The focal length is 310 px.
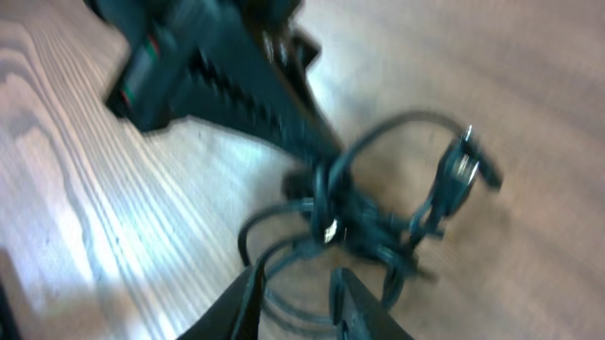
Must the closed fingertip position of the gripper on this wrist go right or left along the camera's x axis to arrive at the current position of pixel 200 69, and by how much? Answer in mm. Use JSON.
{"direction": "left", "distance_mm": 41}

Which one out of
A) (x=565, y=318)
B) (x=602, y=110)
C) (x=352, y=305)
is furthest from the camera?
(x=602, y=110)

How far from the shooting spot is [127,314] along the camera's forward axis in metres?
0.290

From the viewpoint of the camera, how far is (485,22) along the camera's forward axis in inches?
12.07

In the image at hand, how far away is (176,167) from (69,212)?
13.9 centimetres

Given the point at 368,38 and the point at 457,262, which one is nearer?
the point at 457,262

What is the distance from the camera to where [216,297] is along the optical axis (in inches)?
10.85

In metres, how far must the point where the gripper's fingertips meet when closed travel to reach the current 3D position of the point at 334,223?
0.062

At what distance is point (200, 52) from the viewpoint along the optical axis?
0.403 feet

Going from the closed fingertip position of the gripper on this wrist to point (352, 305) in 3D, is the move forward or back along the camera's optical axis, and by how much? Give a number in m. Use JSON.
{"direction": "back", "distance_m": 0.024}

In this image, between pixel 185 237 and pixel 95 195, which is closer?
pixel 185 237

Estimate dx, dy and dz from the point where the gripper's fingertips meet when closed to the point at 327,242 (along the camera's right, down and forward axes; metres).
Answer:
(0.015, 0.003, 0.064)

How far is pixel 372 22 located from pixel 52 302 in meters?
0.452

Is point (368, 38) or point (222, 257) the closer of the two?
point (222, 257)

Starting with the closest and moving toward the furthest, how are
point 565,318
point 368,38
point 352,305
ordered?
point 352,305
point 565,318
point 368,38

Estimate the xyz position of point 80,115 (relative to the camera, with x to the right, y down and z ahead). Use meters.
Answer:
(-0.284, -0.070, 0.394)

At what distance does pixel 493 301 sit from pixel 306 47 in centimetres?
23.2

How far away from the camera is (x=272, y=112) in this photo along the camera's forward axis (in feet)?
0.438

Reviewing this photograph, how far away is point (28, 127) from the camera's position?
411 millimetres

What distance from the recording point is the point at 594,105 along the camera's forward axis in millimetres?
257

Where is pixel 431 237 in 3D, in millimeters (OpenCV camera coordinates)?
(107, 55, 248)

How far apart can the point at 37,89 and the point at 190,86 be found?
1.505 ft

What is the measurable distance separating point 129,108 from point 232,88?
0.156ft

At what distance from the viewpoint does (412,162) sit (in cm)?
27.6

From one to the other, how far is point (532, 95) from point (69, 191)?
1.624 ft

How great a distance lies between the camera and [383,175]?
27.9cm

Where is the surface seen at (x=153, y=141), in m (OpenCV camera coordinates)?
(-0.168, -0.033, 0.352)
